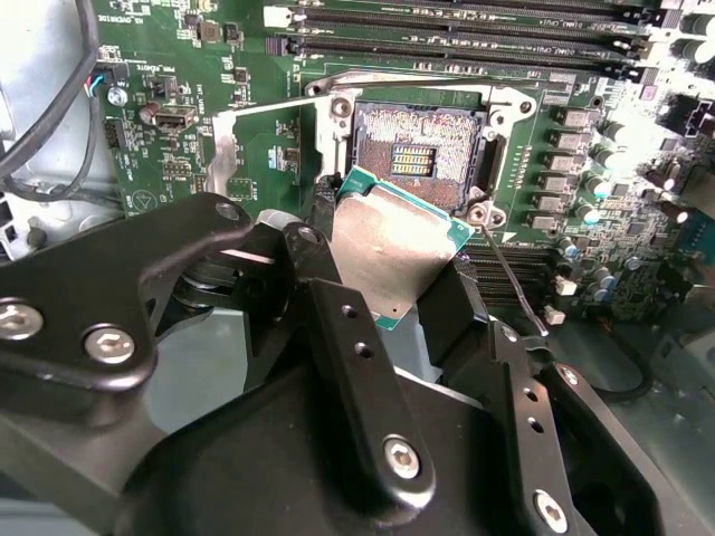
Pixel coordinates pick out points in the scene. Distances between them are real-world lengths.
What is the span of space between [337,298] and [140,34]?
0.527 ft

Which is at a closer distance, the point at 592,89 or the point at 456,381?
the point at 456,381

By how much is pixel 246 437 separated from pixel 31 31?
0.729 feet

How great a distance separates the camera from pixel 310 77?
0.190 metres

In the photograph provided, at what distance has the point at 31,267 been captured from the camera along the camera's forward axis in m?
0.070

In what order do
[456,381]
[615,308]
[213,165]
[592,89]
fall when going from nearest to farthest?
[456,381] < [213,165] < [592,89] < [615,308]

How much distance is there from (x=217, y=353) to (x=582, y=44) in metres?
0.218

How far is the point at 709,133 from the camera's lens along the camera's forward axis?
19.4 centimetres

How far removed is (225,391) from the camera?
203 millimetres

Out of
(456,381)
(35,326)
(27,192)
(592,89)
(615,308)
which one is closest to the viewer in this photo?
(35,326)

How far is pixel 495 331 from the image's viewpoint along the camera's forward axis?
4.77 inches

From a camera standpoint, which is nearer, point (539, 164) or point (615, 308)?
point (539, 164)

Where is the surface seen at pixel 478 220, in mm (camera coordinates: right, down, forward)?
(61, -23, 221)

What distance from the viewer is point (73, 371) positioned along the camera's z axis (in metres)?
0.059

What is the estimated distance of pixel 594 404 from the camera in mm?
106

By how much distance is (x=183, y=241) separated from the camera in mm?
91

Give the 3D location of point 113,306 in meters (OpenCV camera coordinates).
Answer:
(-0.039, 0.007, 0.070)

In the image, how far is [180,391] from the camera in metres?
0.201

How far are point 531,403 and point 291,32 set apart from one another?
16.2 cm

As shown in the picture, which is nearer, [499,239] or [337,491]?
[337,491]

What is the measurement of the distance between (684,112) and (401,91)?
0.416ft

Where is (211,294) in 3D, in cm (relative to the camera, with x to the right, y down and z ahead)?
(-3.6, 0.7, 10.9)
